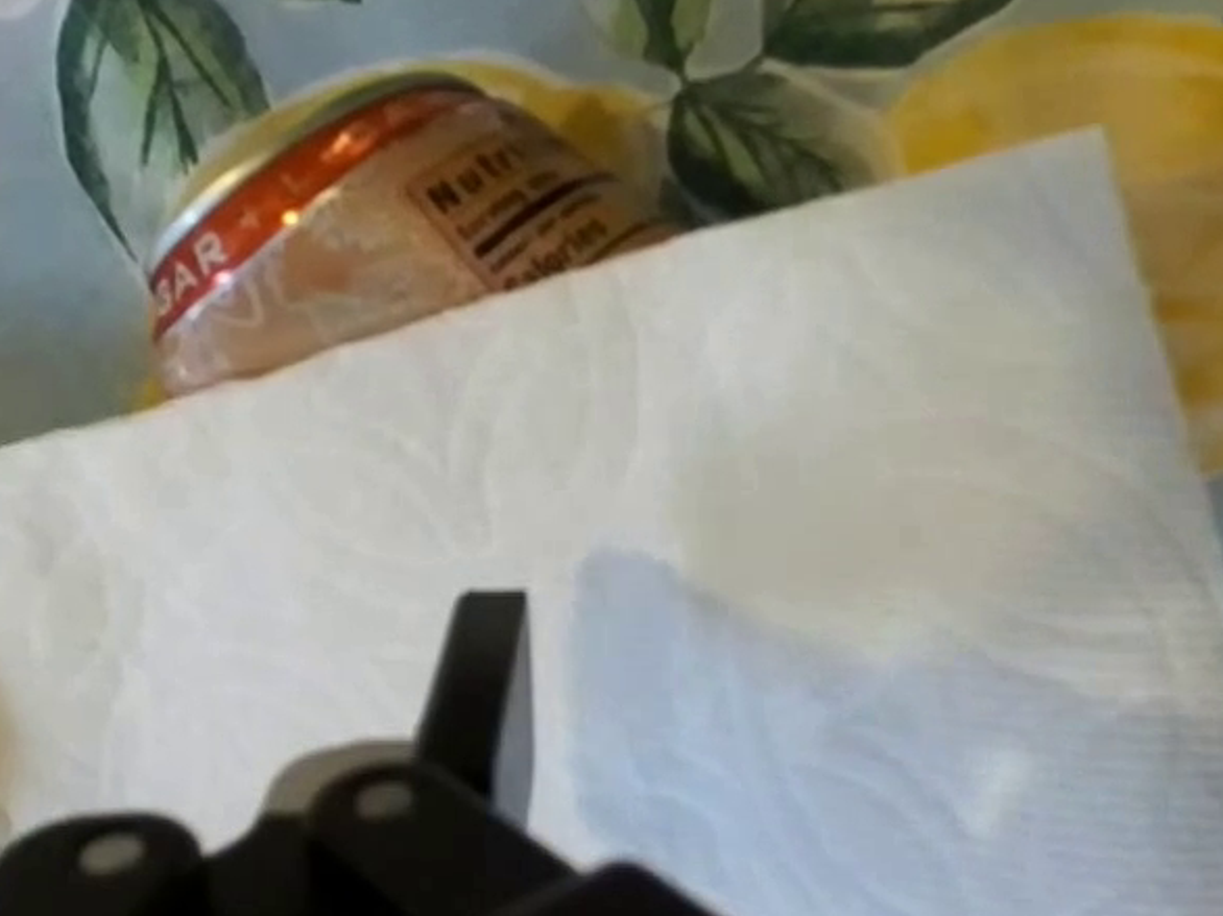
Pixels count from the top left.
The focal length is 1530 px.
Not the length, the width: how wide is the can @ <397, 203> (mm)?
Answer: 28mm
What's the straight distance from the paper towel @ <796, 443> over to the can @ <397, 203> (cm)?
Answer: 5.5cm
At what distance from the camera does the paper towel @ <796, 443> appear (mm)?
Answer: 162mm
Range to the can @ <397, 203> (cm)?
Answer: 17.8cm
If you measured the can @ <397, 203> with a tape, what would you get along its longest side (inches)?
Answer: 2.1in
